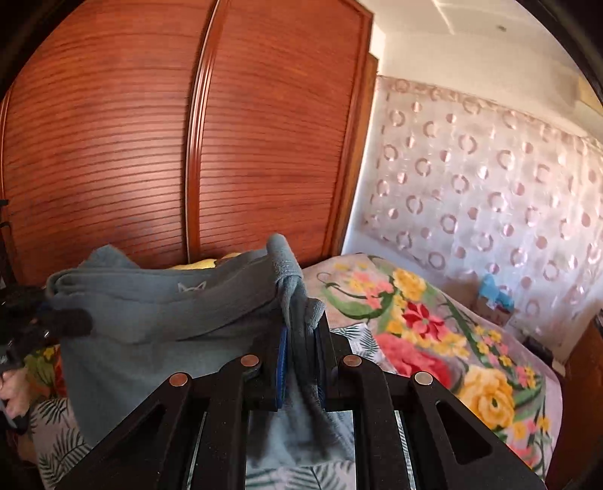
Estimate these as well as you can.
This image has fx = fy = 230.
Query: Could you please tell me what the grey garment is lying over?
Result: It is lying over a white sheet with a dark leaf print.
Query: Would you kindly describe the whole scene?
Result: This is a bedroom seen from behind a dark gripper, with a grey garment held up in front over leaf-print bedding. A colourful floral cloth lies further back on the bed. Behind it are large reddish-brown wooden panels with horizontal grooves and a pale curtain patterned with circles and dots.
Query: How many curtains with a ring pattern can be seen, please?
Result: Just one.
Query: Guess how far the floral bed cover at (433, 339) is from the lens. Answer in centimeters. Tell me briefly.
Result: The distance between the lens and the floral bed cover at (433, 339) is 73 cm.
